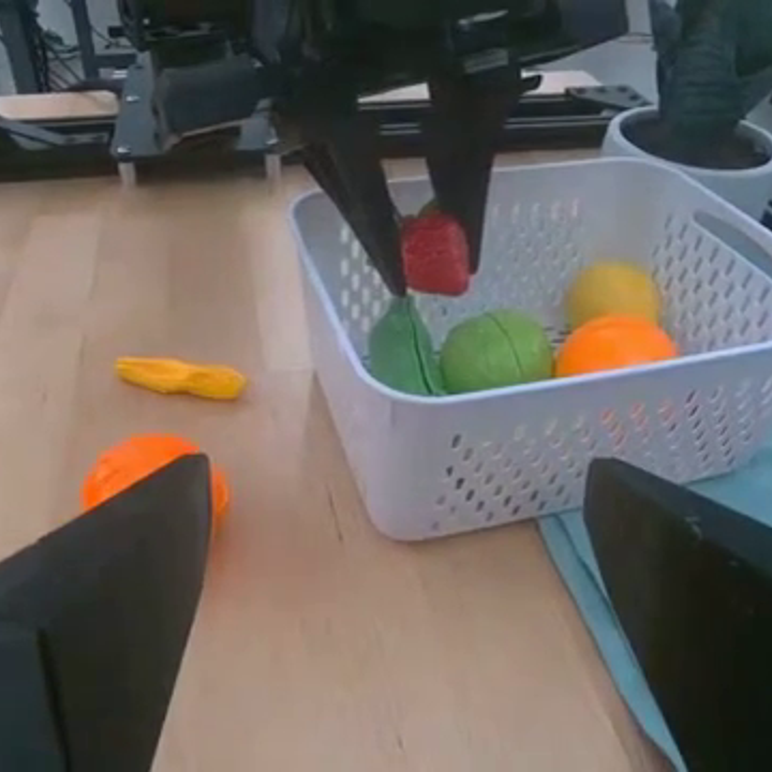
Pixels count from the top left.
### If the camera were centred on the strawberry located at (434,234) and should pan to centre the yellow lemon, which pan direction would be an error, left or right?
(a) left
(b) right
a

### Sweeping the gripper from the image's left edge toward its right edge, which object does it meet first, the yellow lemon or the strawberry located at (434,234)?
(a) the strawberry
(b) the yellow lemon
a

